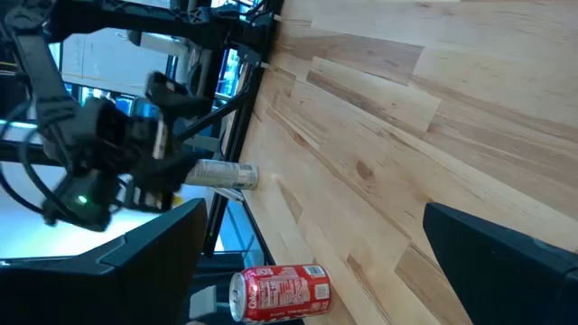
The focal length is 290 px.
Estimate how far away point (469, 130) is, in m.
0.255
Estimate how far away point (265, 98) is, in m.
0.683
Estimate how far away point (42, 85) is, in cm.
39.0
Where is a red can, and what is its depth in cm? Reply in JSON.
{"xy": [277, 293], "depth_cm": 34.6}
